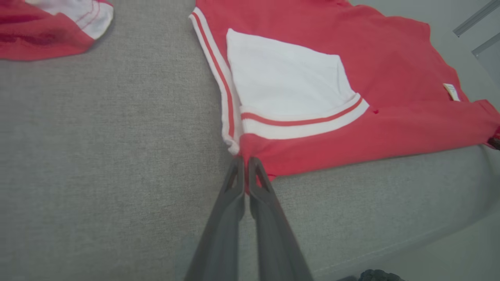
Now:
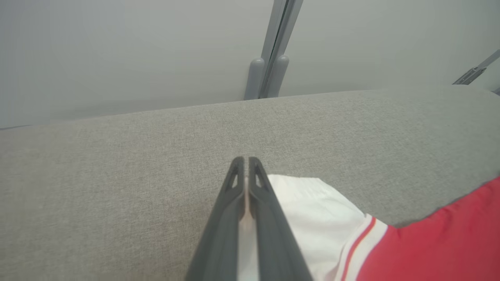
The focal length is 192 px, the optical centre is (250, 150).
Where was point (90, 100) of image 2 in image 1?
out of view
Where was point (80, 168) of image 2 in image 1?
out of view
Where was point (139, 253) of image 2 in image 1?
out of view
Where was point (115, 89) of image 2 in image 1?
out of view
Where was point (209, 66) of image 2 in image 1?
out of view
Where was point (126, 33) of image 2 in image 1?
out of view
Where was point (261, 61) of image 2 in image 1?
out of view
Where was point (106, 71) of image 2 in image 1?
out of view
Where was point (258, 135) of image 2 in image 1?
out of view
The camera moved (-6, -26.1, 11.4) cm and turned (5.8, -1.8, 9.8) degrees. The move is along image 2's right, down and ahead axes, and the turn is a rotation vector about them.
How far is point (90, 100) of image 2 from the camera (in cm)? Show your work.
In image 1: out of view, so can't triangulate
Estimated depth: about 44.2 cm
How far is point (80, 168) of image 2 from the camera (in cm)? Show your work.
In image 1: out of view, so can't triangulate
Estimated depth: about 15.7 cm
